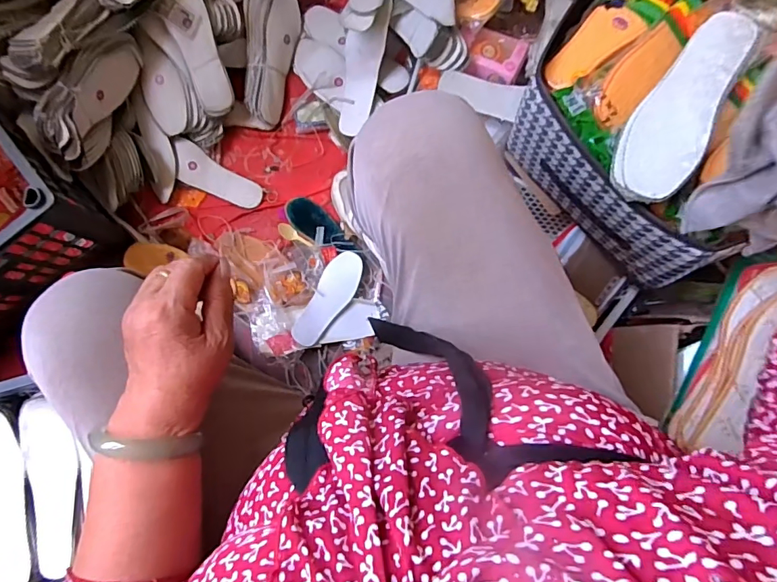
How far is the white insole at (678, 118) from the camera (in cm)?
48.2
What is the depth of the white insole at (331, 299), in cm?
79.5
